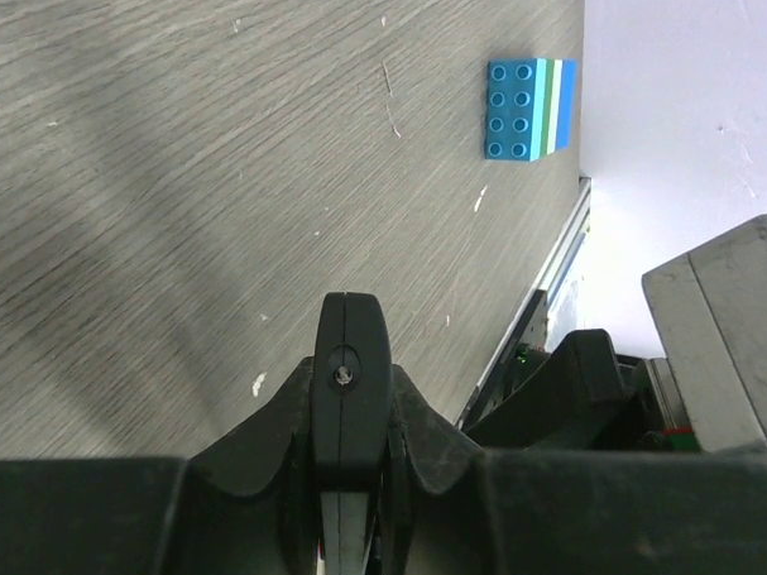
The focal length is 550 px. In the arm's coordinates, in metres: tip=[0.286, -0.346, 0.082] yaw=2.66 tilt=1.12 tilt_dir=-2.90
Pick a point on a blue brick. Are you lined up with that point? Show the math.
Blue brick: pixel (513, 97)
Spot straight below the gripper: (185, 331)
Gap right in the picture ≈ 0.254 m
Gap up in the picture ≈ 0.100 m
Picture right, in the arm's axes = (cos(yaw), sin(yaw)) = (cos(2.66), sin(2.66)) = (-0.886, 0.463)
Picture up, in the arm's axes = (-sin(yaw), cos(yaw)) = (-0.463, -0.886)
Move = gap right × picture right + gap up × picture up = 0.254 × (-0.886, 0.463) + 0.100 × (-0.463, -0.886) = (-0.271, 0.029) m
Goal = tip + move = (0.286, -0.346) + (-0.271, 0.029) = (0.015, -0.317) m
Distance to move = √((-0.271)² + 0.029²) = 0.273 m
Lined up (within 0.02 m)? 0.273 ≥ 0.02, so no
